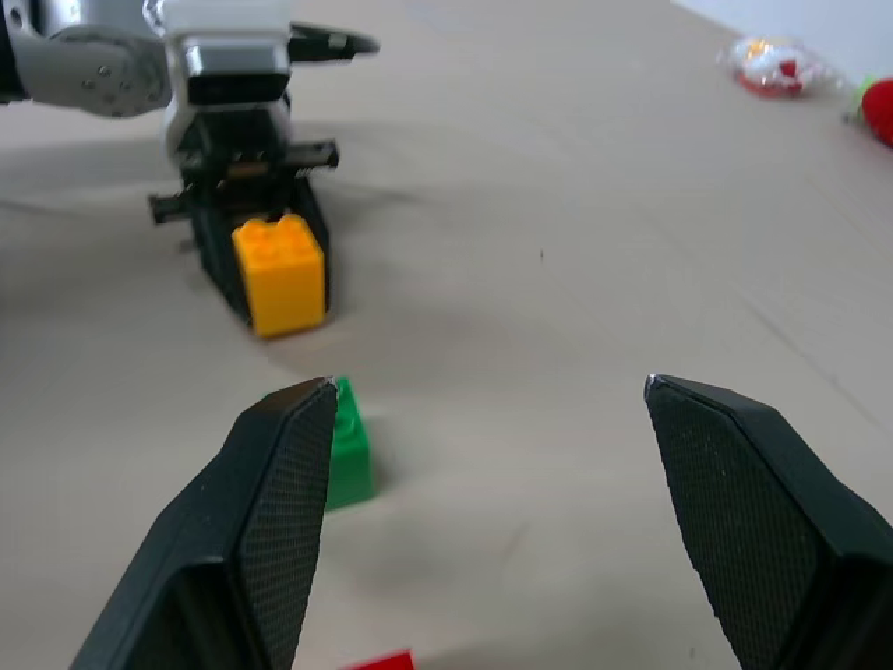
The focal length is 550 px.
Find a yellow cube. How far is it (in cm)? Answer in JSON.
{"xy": [281, 254], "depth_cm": 22.7}
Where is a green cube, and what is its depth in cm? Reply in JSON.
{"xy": [352, 485], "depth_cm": 18.7}
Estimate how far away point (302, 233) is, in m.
0.238
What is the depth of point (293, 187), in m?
0.283
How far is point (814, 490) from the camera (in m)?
0.063
